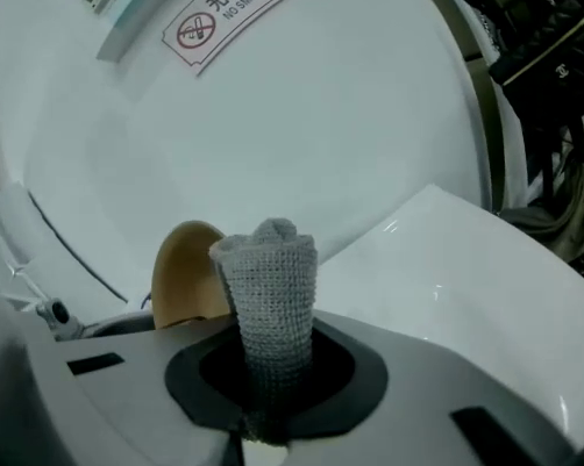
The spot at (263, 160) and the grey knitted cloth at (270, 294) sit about 9 inches from each other.
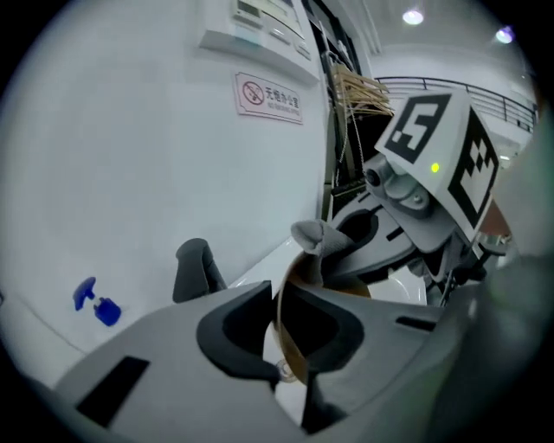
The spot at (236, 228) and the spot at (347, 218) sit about 9 inches from each other.
